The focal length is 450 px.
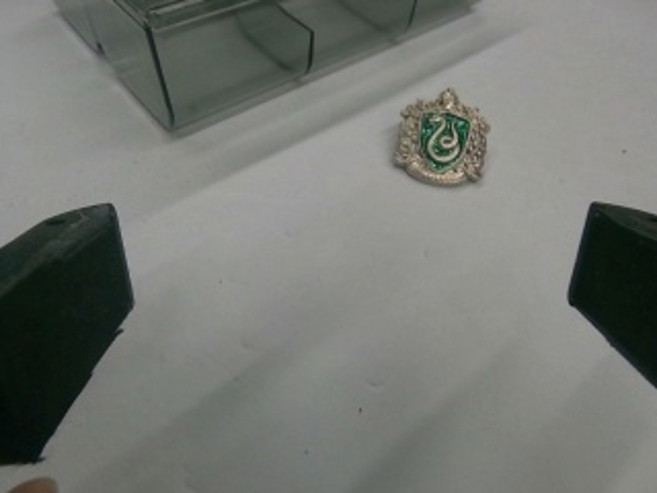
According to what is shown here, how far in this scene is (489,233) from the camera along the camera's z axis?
0.153 meters

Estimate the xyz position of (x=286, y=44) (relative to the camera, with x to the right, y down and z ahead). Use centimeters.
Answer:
(-1.6, -7.6, 16.8)

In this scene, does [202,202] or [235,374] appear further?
[202,202]

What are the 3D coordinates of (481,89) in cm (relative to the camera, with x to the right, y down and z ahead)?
(6.9, -7.1, 20.0)

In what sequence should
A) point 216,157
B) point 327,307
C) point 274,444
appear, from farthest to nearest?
point 216,157
point 327,307
point 274,444

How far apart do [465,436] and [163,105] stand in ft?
0.463

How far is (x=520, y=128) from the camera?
0.612ft

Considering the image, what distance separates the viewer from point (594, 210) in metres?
0.080

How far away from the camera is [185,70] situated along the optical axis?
14.8 cm

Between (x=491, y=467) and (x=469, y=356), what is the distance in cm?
2.9

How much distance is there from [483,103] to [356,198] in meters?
0.082

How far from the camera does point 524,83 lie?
0.206 m

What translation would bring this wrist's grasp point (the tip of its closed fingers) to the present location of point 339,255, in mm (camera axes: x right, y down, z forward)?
(-1, 8, 35)

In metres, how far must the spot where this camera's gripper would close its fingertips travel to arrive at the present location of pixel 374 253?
0.039

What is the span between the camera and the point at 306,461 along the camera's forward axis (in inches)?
4.24

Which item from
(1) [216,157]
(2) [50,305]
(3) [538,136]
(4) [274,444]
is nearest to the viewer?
(2) [50,305]

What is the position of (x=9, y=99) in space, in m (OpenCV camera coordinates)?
(-0.125, -0.058, 0.173)

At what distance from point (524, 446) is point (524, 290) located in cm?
4.8

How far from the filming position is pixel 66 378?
0.064 meters

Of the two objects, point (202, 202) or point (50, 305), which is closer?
point (50, 305)

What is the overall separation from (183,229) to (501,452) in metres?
0.112

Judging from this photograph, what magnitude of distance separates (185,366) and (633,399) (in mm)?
123

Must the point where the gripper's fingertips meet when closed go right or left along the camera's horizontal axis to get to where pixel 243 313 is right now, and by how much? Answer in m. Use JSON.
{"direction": "left", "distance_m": 0.029}

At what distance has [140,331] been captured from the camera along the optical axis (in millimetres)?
123

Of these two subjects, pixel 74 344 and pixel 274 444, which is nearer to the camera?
pixel 74 344

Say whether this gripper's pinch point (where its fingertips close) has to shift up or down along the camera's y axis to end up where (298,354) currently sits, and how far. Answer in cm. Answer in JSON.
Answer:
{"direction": "down", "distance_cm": 3.4}

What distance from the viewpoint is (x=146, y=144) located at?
6.48 inches
